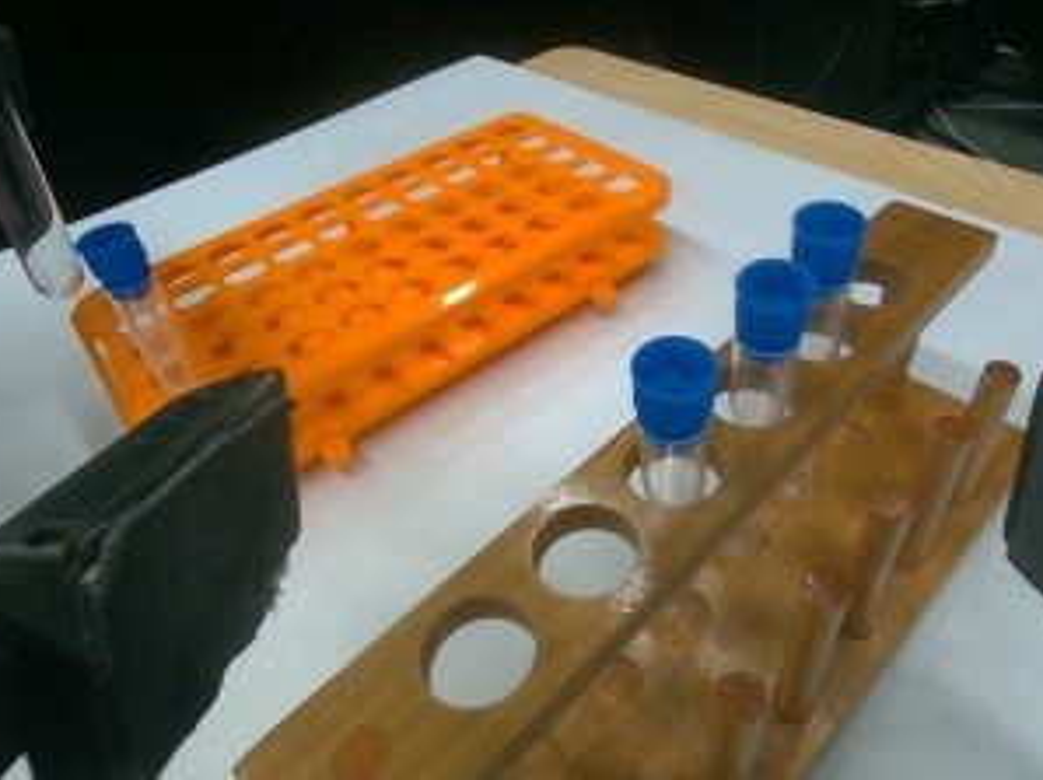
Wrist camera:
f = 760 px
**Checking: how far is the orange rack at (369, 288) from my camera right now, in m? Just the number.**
0.306

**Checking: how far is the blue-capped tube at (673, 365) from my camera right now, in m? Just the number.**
0.146

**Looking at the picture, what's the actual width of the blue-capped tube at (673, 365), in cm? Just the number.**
1.3

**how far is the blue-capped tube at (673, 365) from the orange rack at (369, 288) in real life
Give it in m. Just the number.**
0.191

